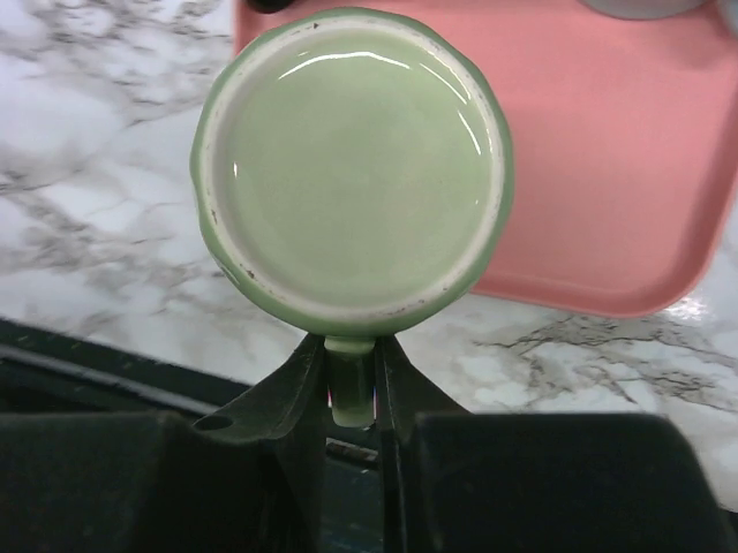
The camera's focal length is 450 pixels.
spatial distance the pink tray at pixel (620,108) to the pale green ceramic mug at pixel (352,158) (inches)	5.8
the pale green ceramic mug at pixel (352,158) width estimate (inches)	2.9
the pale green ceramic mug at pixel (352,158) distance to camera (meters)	0.100
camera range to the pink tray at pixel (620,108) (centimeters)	18.8
